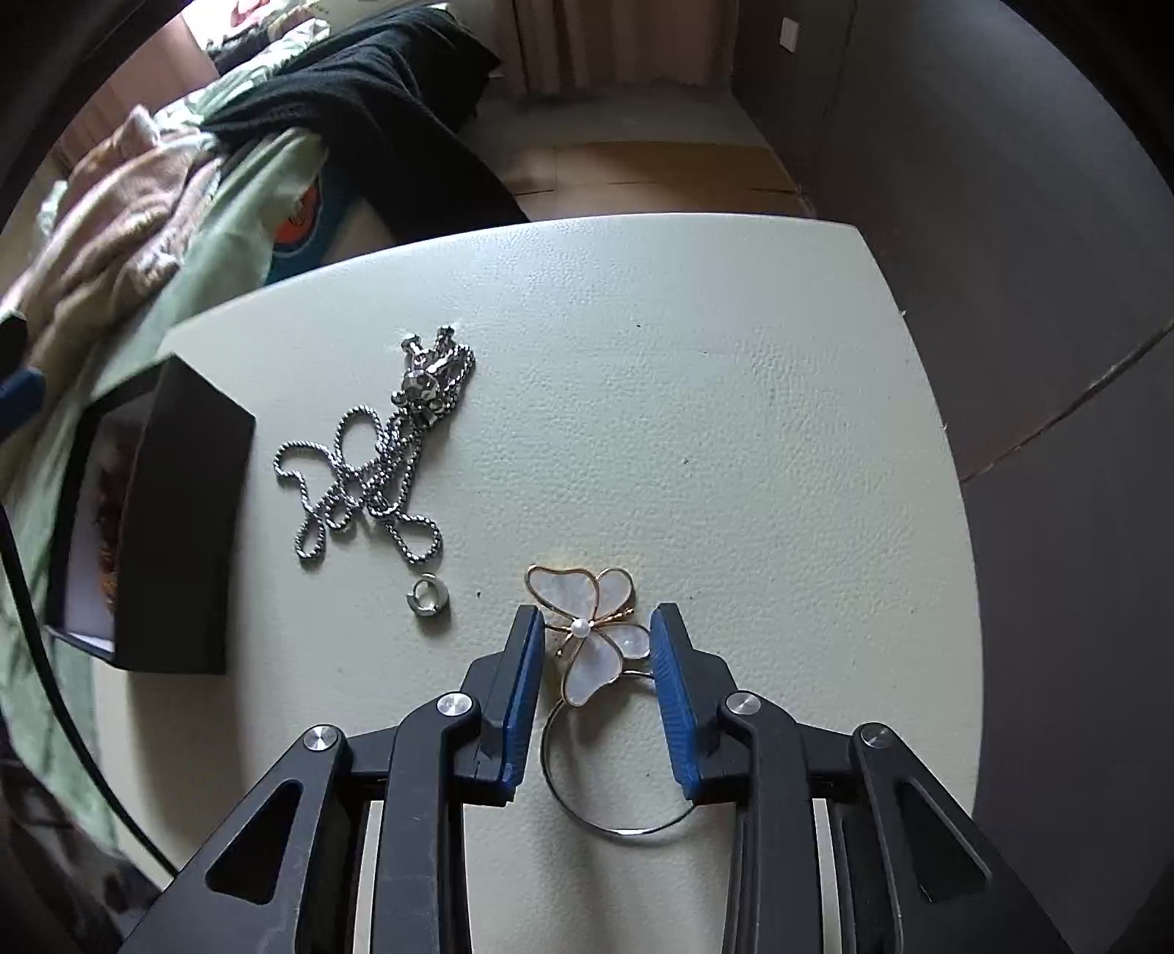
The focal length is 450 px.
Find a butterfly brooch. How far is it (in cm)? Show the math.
Position in the image: (593, 607)
Opposite edges: (574, 569), (612, 681)
Apparent size = sqrt((612 - 574)^2 + (681 - 569)^2) = 118 px
Physical size: about 3.4 cm
Distance from the camera = focal length * physical size / apparent size = 450 * 3.4 / 118 = 13.0 cm
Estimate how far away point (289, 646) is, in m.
0.13
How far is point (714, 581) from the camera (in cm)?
12.6
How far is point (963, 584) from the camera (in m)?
0.11
